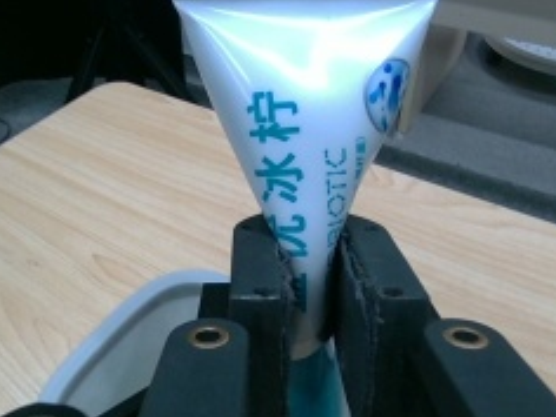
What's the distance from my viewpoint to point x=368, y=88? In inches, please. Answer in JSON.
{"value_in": 3.3}
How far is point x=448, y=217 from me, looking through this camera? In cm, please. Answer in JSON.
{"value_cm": 35.6}
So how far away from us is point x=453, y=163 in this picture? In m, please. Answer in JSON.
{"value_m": 1.397}
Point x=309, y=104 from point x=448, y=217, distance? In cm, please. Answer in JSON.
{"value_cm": 29.7}
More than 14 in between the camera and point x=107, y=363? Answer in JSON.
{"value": false}
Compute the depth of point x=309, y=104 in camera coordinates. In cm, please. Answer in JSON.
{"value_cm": 8.2}
